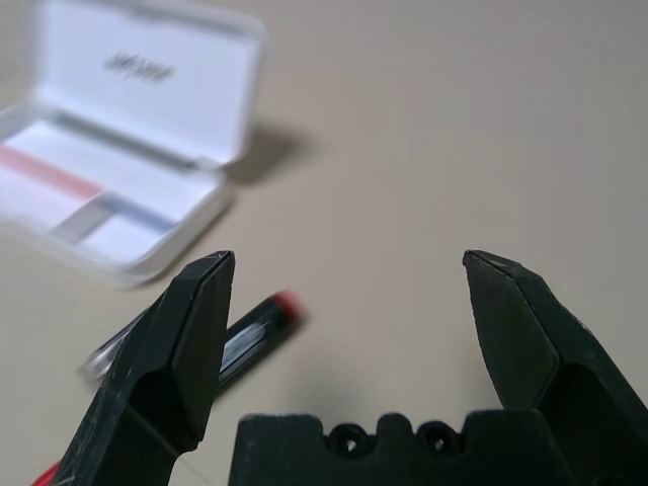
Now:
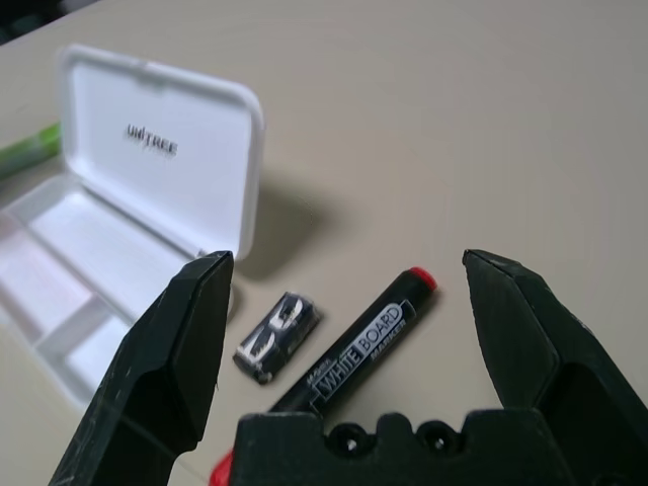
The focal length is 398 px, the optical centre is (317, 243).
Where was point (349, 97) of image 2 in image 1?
[275, 105]
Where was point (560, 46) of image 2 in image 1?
[479, 85]
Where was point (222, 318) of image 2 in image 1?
on the gripper
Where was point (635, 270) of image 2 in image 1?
hidden
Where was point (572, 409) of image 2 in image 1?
on the gripper
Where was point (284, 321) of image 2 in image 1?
hidden
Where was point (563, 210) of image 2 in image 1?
[440, 245]
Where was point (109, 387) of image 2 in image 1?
on the gripper
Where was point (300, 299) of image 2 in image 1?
hidden
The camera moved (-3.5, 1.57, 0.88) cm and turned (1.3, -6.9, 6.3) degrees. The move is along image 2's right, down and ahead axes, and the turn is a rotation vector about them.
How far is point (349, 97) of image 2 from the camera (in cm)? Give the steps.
In image 1: (275, 105)
Lens distortion: small
With the camera's turn undone = (275, 105) rotated by (-1.3, 6.9, -6.3) degrees = (309, 119)
Shift in x = 309 - 349 = -40 px
Pixels from centre = 309 - 317 = -8 px
Depth = (focal length * move right - pixels from centre * move ahead) / shift = (398 * (-3.5) - (-8) * 0.88) / (-40) = (-1393 - (-7.04)) / (-40) = -1385.96 / (-40) = 34.6 cm
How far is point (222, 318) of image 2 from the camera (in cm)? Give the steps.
In image 1: it moves with the camera, so can't triangulate
Depth ~ 10.7 cm
